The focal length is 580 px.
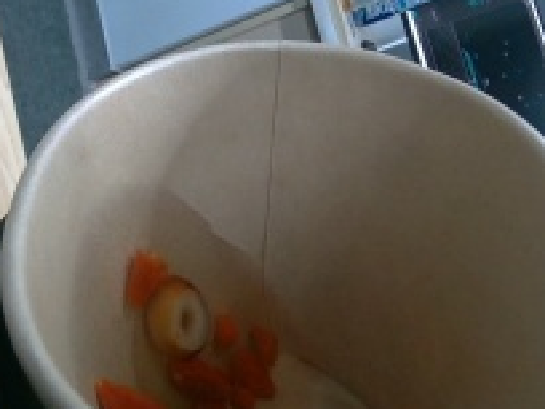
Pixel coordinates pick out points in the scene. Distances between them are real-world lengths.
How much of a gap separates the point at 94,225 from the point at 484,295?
0.201 feet

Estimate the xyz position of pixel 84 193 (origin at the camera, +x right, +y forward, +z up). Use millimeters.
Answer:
(-28, 84, 2)

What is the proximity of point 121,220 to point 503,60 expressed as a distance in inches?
69.56

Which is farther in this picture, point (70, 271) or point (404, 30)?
point (404, 30)

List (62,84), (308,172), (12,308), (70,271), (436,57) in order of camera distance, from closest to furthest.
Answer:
1. (12,308)
2. (70,271)
3. (308,172)
4. (62,84)
5. (436,57)

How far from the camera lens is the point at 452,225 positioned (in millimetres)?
98

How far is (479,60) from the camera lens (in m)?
1.693

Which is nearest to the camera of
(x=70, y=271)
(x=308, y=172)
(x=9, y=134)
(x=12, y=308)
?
(x=12, y=308)

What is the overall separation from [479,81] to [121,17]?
1.043 m

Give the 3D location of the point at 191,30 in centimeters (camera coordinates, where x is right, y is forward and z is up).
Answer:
(-22.0, 152.6, 46.8)

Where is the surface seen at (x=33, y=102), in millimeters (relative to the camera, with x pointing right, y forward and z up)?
(-587, 1371, 249)

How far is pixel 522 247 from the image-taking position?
3.39 inches

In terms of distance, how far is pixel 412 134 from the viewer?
9.9 cm

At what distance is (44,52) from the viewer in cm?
145.9

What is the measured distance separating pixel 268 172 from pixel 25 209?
0.177 feet

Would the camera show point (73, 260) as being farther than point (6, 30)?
No

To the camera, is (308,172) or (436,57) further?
(436,57)

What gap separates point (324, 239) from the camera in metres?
0.121

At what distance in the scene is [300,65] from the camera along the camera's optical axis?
0.325ft

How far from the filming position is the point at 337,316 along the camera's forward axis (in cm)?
12.9

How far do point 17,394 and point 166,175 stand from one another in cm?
4.3

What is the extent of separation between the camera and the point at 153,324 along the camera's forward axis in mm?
110

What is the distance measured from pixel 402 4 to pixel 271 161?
1524mm
